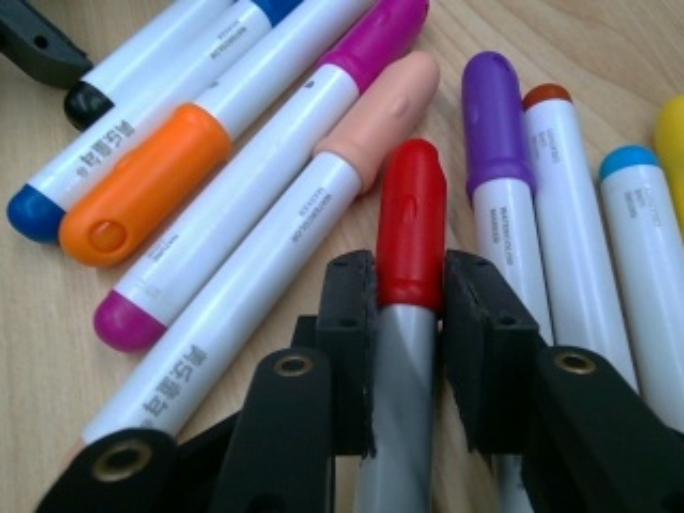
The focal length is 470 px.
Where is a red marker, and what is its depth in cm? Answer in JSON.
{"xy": [411, 214], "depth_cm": 9.2}
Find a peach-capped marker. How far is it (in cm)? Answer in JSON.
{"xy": [345, 182], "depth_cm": 11.6}
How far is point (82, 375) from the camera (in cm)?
10.5
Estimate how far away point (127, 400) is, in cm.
9.2
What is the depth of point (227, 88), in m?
0.125
